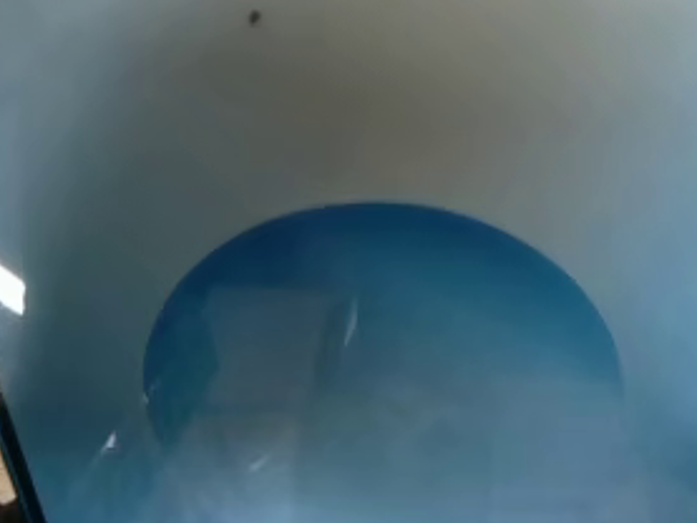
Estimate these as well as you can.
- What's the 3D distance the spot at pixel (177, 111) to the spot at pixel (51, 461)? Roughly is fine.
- Approx. 41 millimetres
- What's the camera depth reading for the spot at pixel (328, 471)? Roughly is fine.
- Approx. 83 millimetres
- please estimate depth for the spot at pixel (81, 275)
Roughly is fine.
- Approx. 75 millimetres
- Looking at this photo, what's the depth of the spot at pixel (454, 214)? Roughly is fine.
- Approx. 69 millimetres
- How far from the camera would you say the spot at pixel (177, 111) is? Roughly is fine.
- Approx. 67 millimetres
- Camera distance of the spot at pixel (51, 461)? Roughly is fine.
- Approx. 85 millimetres
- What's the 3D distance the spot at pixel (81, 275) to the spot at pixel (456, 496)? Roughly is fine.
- Approx. 42 millimetres
